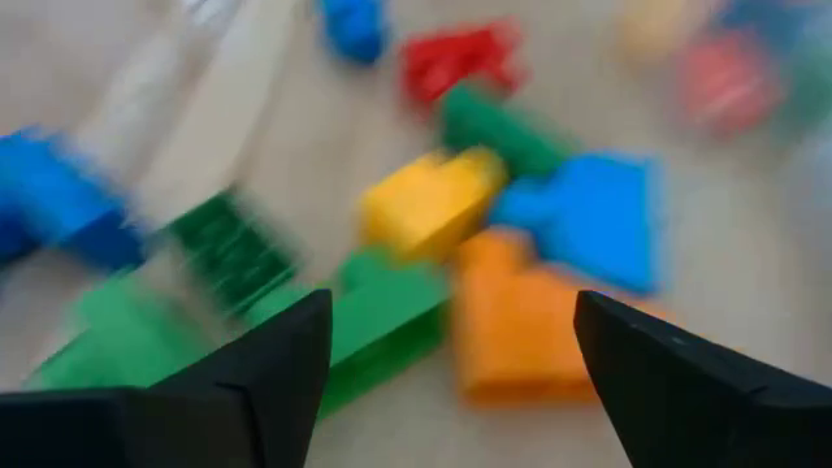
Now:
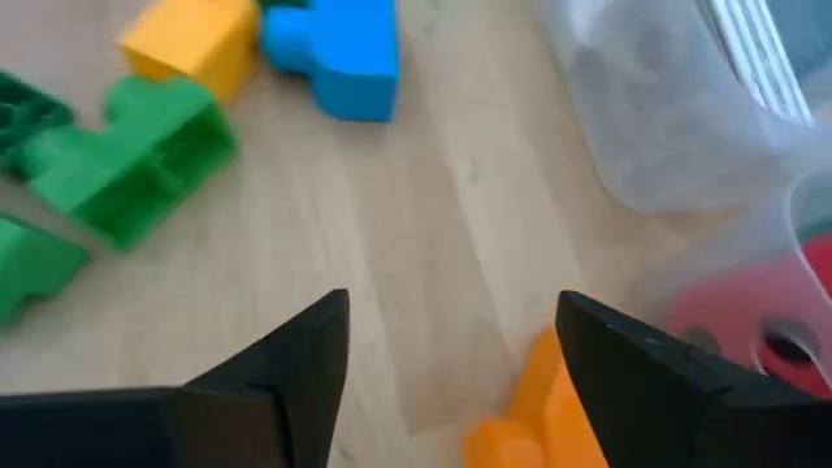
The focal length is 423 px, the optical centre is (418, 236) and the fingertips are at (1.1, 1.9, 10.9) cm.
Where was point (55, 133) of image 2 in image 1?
[276, 292]
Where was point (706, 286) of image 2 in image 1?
out of view
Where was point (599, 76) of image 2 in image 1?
out of view
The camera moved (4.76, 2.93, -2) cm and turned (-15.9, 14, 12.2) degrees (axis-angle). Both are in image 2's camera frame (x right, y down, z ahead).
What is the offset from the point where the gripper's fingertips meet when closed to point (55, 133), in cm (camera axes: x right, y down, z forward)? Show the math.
Same point in image 1: (276, 292)
Lens distortion: small
Corrected for the turn = (276, 292) rotated by (15.9, -14, -12.2) degrees = (155, 218)
Shift in x = 155 - 55 = 100 px
Pixels from centre = 155 - 418 = -263 px
Depth = (focal length * move right - pixels from centre * move ahead) / shift = (423 * 4.76 - (-263) * (-2)) / 100 = (2013.48 - 526) / 100 = 1487.48 / 100 = 14.9 cm
Right of the camera ≈ -13.0 cm
Down from the camera ≈ -3.7 cm
Offset = (right, down, depth) - fingertips = (-13.0, -3.7, 14.9) - (1.1, 1.9, 10.9) = (-14.1, -5.6, 4.0) cm
Is that point where the fingertips would close? no
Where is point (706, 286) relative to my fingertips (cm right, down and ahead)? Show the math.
Same point in image 1: out of view, so can't triangulate
Depth by eye ≈ 14.1 cm
Right of the camera = (x - centre x) * depth / focal length = (706 - 418) * 14.1 / 423 = 9.6 cm
Down from the camera = (y - centre y) * depth / focal length = (286 - 236) * 14.1 / 423 = 1.7 cm
Offset = (right, down, depth) - fingertips = (9.6, 1.7, 14.1) - (1.1, 1.9, 10.9) = (8.5, -0.2, 3.2) cm
Is that point where the fingertips would close? no
